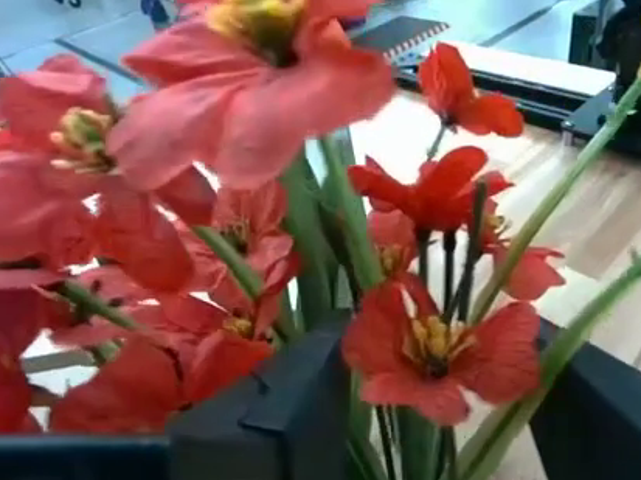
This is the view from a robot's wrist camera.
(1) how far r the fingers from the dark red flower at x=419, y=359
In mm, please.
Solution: 24 millimetres
